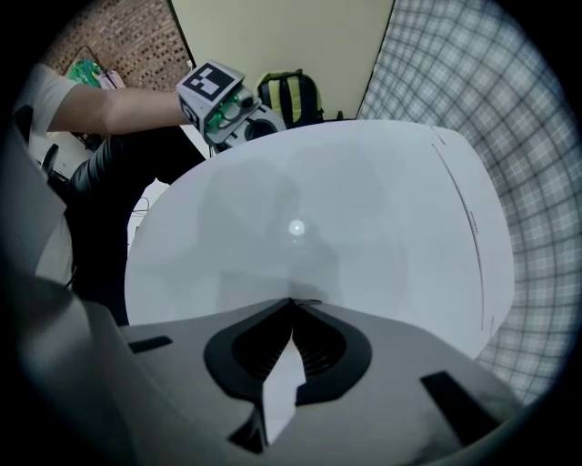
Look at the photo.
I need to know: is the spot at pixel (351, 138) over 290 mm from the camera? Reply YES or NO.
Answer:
NO.
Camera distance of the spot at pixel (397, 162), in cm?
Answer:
Estimated at 13.6 cm.
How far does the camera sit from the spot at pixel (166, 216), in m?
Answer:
Somewhere near 0.143 m.
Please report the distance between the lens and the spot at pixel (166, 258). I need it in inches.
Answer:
The spot at pixel (166, 258) sits about 5.4 in away.
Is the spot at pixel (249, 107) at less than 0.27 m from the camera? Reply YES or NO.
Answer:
YES.
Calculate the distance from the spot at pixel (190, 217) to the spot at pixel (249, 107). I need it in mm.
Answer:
180 mm or so.
